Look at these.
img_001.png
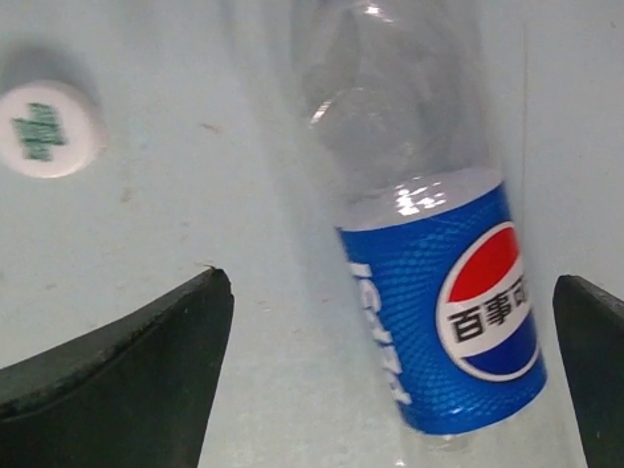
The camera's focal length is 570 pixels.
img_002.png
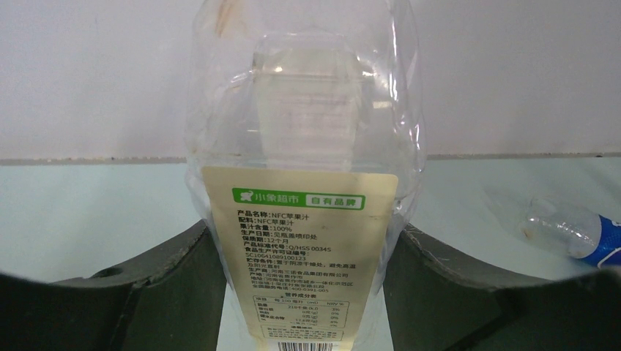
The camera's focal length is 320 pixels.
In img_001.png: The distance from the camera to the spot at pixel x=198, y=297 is 133 millimetres.
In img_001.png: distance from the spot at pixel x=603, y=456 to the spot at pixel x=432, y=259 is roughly 77 millimetres
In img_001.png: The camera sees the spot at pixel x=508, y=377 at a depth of 183 millimetres.
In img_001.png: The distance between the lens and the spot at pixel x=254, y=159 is 210 millimetres.
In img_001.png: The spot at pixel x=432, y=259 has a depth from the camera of 171 millimetres.
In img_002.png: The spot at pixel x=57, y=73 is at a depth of 339 millimetres.
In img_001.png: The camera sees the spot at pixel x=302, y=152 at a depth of 211 millimetres.
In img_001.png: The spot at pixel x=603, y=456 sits 108 millimetres from the camera.
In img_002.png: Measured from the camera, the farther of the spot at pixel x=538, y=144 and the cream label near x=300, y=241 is the spot at pixel x=538, y=144.
